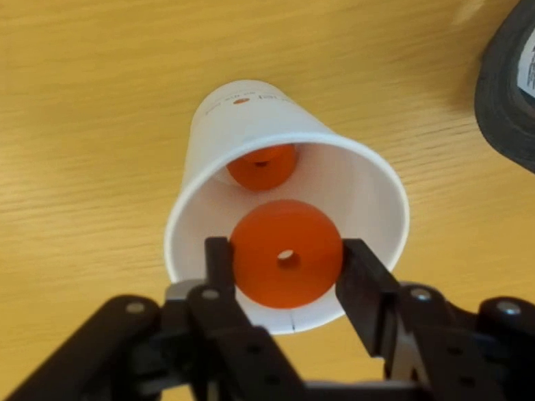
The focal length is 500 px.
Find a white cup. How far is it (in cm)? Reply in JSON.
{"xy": [249, 119], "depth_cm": 18.1}
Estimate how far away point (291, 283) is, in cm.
15.9
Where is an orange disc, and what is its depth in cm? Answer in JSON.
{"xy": [285, 239], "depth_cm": 15.6}
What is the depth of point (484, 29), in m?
0.256
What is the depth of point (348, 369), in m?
0.380
